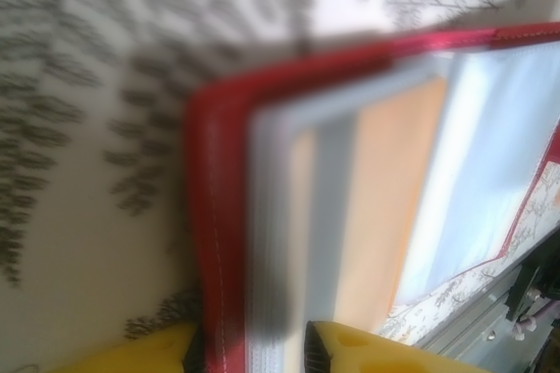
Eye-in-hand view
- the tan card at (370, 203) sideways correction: 28 millimeters right
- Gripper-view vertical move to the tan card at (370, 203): up
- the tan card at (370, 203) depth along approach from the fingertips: 17 millimeters
